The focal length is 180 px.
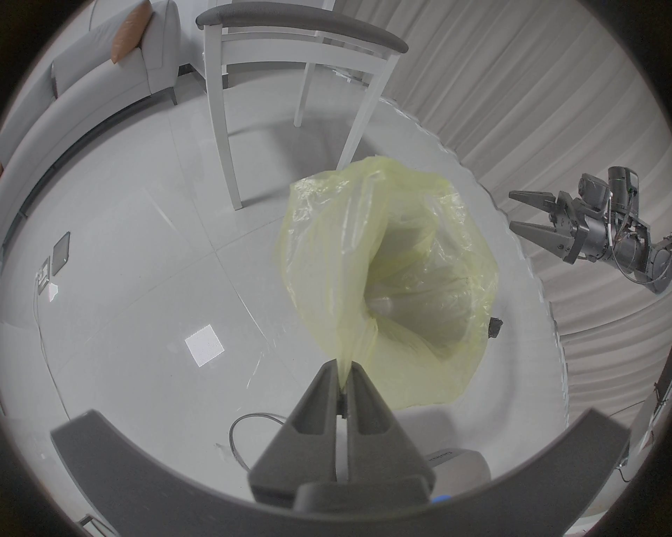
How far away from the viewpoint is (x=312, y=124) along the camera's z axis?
68.4 cm

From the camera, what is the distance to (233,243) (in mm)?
416

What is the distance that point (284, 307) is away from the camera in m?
0.403

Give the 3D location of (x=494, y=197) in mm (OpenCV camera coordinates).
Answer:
(1080, -481, 946)

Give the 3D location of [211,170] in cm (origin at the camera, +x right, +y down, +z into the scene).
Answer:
(-40.7, -31.6, 46.6)

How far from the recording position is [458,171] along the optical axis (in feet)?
3.136

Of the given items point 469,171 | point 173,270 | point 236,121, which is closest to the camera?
point 173,270

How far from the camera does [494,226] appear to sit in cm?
85.3

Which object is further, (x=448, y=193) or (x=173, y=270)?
(x=173, y=270)

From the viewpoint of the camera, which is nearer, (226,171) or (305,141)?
(226,171)

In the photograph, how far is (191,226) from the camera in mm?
394

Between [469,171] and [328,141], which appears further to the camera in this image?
[469,171]

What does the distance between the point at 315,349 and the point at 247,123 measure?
882 millimetres

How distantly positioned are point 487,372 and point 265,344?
774 millimetres

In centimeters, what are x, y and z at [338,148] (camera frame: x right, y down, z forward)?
(0.8, -49.4, 66.3)

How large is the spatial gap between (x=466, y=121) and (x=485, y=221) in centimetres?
68.5

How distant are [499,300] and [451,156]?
1.017 meters

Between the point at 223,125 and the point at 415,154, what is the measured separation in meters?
0.950

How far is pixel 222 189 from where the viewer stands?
0.455 m

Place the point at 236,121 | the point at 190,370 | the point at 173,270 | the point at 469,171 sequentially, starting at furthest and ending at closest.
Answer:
the point at 469,171 > the point at 236,121 > the point at 173,270 > the point at 190,370

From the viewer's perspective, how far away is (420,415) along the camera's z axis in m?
0.389

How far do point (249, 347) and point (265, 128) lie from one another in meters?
0.788

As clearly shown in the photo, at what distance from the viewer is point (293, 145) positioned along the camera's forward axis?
596 mm
